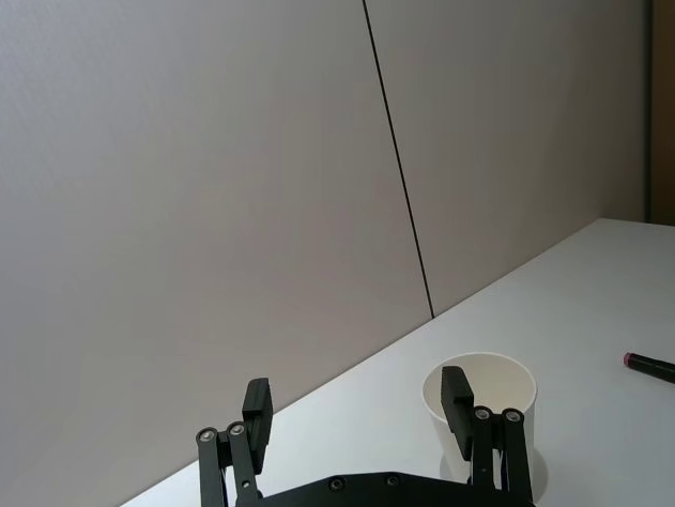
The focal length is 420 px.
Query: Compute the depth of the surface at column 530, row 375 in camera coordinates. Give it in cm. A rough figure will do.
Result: About 31 cm
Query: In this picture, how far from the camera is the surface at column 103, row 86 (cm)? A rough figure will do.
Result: About 38 cm
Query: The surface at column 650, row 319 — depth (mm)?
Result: About 509 mm
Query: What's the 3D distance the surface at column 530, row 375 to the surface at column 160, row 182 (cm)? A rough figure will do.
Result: About 37 cm
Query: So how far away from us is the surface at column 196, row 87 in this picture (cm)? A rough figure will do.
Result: About 42 cm
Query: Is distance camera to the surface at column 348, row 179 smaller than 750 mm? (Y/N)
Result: Y
